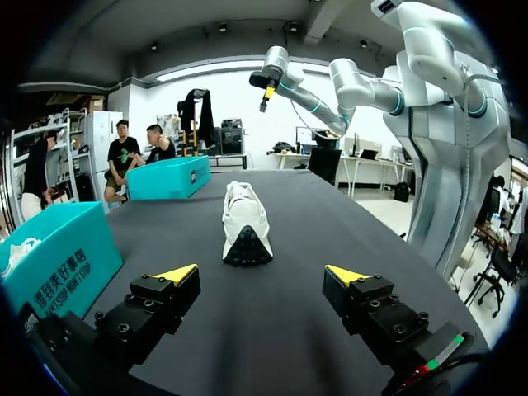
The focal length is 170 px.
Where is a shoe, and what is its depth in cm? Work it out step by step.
Position in the image: (245, 223)
Edges: (223, 223), (268, 222)
Apparent span = sqrt((268 - 223)^2 + (223 - 222)^2) = 45 px
Physical span ≈ 7.9 cm
Distance from the camera = focal length * physical span / apparent span = 170 * 7.9 / 45 = 29.8 cm
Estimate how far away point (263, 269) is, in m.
0.288
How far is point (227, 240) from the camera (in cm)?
32.9
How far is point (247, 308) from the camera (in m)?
0.207
